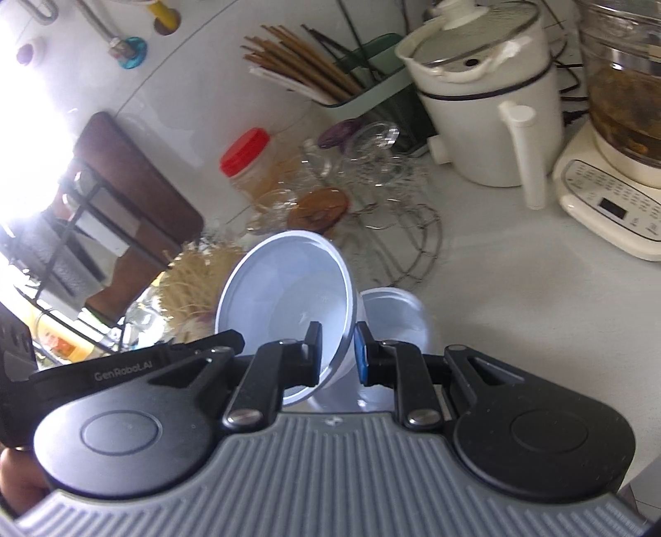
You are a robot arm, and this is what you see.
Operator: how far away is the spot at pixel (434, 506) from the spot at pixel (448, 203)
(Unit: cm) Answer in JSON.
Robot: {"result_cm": 37}
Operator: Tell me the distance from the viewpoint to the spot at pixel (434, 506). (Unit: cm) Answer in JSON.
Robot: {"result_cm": 3}
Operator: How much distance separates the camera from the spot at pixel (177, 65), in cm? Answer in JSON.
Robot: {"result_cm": 37}
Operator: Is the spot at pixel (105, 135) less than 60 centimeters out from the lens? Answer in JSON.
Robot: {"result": true}
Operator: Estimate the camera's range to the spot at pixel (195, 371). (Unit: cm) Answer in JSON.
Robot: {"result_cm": 8}
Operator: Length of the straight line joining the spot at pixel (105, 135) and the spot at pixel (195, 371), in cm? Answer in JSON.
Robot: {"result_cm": 51}
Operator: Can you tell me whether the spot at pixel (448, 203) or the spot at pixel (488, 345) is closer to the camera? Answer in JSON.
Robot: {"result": "spot at pixel (488, 345)"}
